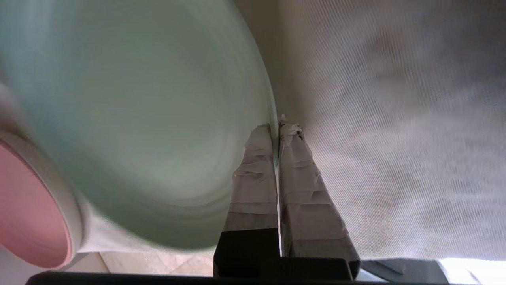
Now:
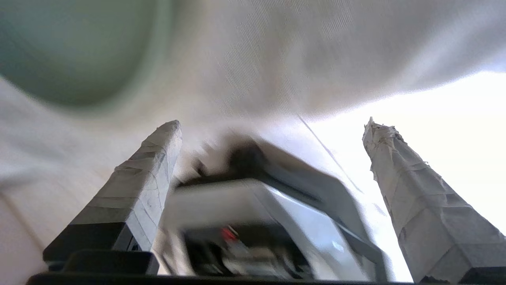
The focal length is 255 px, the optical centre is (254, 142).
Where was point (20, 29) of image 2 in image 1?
[127, 166]
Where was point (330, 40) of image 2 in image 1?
[463, 210]
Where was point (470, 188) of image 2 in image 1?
out of view
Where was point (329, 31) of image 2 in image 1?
[463, 203]
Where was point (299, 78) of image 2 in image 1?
[417, 235]
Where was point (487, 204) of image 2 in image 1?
out of view
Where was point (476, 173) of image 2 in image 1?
out of view
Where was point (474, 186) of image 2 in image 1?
out of view
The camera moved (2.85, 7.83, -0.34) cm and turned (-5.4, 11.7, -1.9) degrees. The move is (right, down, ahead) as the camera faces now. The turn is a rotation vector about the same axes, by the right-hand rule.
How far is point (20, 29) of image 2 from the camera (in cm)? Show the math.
In image 1: (127, 166)
Lens distortion: small
With the camera's turn undone = (127, 166) rotated by (5.4, -11.7, 1.9) degrees = (54, 138)
Shift in y = 138 - 29 = 109 px
Pixels from centre = 138 - 142 = -4 px
Depth = (focal length * move down - pixels from centre * move ahead) / shift = (255 * 7.83 - (-4) * (-0.34)) / 109 = (1996.65 - 1.36) / 109 = 1995.29 / 109 = 18.3 cm
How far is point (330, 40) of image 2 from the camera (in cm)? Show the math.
In image 1: (463, 210)
Lens distortion: small
With the camera's turn undone = (463, 210) rotated by (5.4, -11.7, 1.9) degrees = (383, 183)
Shift in y = 183 - 40 = 143 px
Pixels from centre = 183 - 142 = 41 px
Depth = (focal length * move down - pixels from centre * move ahead) / shift = (255 * 7.83 - 41 * (-0.34)) / 143 = (1996.65 - (-13.94)) / 143 = 2010.59 / 143 = 14.1 cm
